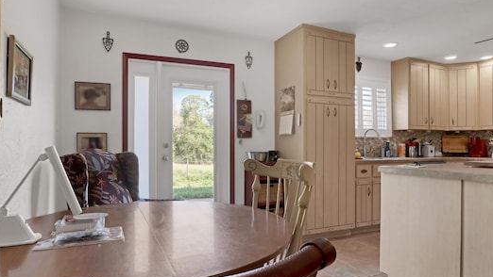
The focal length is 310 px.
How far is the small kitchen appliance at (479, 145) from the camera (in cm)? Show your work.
Edge pixels: (477, 136), (477, 157)
Physical size: about 34.2 cm
Size in pixels = 157 - 136 = 21 px
Distance from the camera = focal length * physical size / size in pixels = 310 * 34.2 / 21 = 504.9 cm
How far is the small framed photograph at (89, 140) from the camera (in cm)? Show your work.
Edge pixels: (76, 142), (107, 142)
Physical size: about 30.8 cm
Size in pixels = 107 - 76 = 31 px
Distance from the camera = focal length * physical size / size in pixels = 310 * 30.8 / 31 = 308.0 cm
